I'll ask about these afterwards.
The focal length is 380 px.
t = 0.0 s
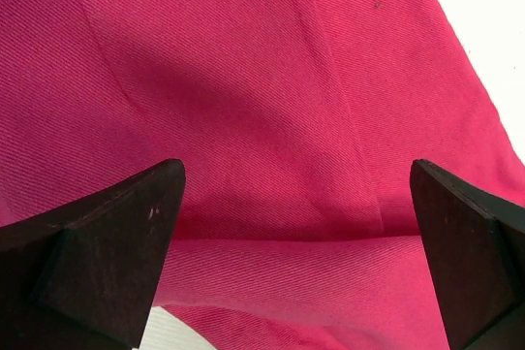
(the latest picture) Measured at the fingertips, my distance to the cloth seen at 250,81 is 7.3 centimeters.
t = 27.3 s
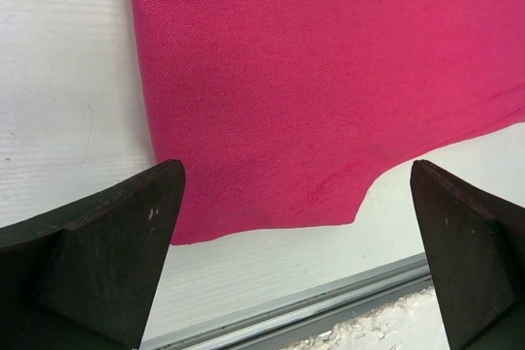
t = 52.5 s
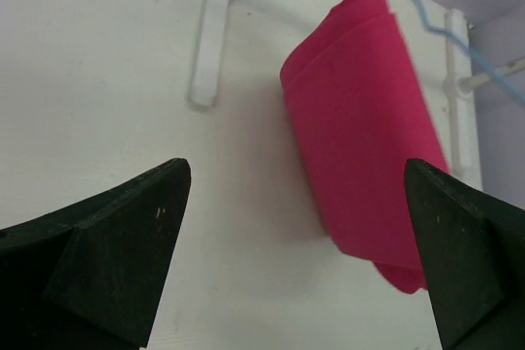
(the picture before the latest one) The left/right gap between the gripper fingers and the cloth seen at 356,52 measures 3.9 centimeters to the right.
